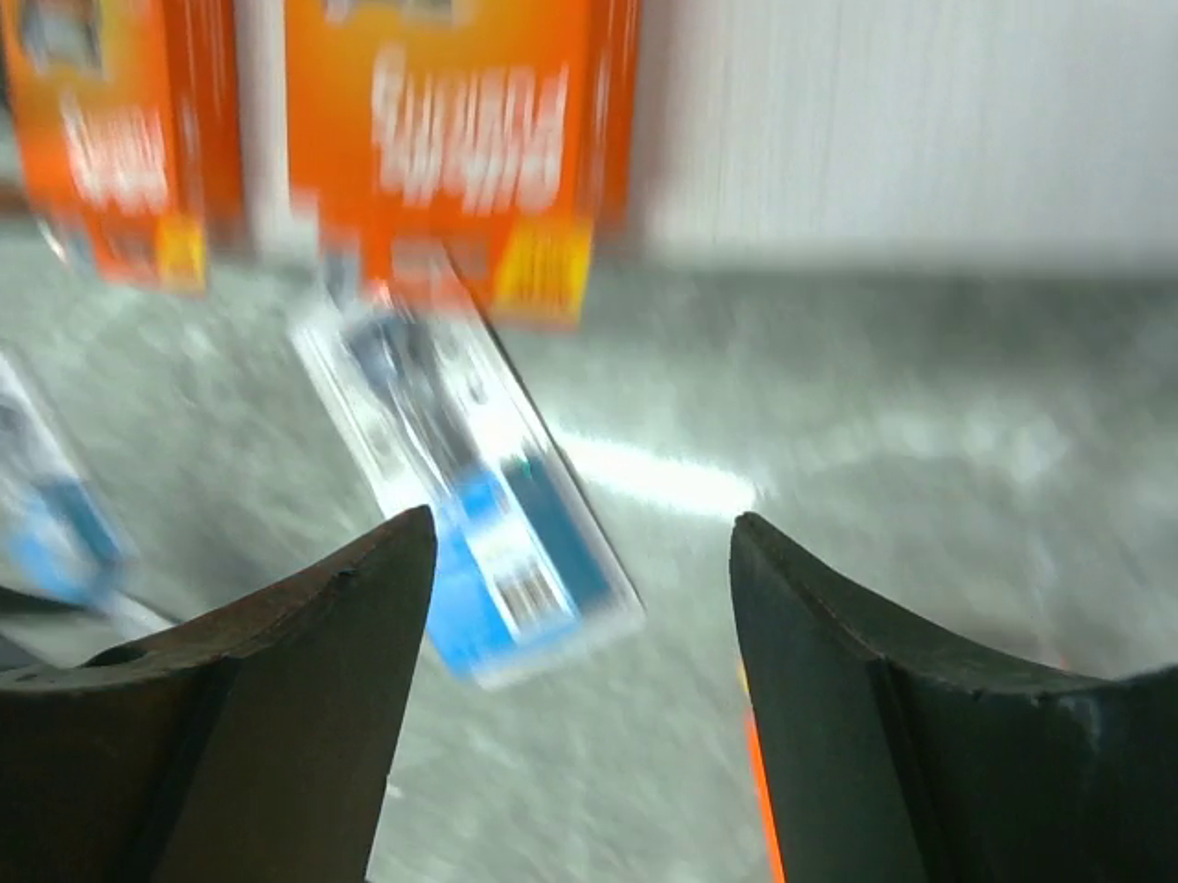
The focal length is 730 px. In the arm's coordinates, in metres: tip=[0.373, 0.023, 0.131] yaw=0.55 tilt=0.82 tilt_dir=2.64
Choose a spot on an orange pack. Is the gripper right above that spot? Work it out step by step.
Orange pack: pixel (461, 157)
Spot straight below the gripper: (754, 435)
Gap right in the image: about -0.052 m
Gap up in the image: about 0.082 m
Image right, in the arm's axes = (cos(yaw), sin(yaw)) = (cos(0.55), sin(0.55)) = (0.853, 0.523)
Image up, in the arm's axes = (-sin(yaw), cos(yaw)) = (-0.523, 0.853)
Move = gap right * image right + gap up * image up = -0.052 * (0.853, 0.523) + 0.082 * (-0.523, 0.853) = (-0.087, 0.043) m
New position = tip + move = (0.373, 0.023) + (-0.087, 0.043) = (0.286, 0.066) m
Distance to move = sqrt((-0.087)^2 + 0.043^2) = 0.097 m
Lined up (within 0.02 m)? 0.097 >= 0.02, so no
